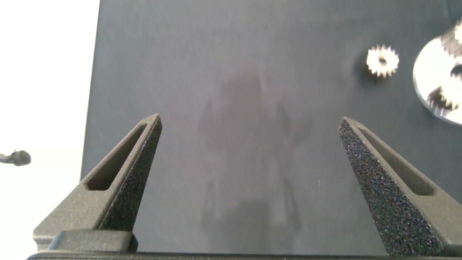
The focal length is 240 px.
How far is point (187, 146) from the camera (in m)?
0.35
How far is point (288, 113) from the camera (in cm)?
34.7
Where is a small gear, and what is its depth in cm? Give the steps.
Position in the image: (382, 61)
Endpoints: (367, 58), (397, 64)
Size in pixels = sqrt((397 - 367)^2 + (64 - 58)^2) = 31 px
True size: about 4.3 cm
Depth = focal length * true size / size in pixels = 240 * 4.3 / 31 = 33.3 cm
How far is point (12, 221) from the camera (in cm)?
34.4
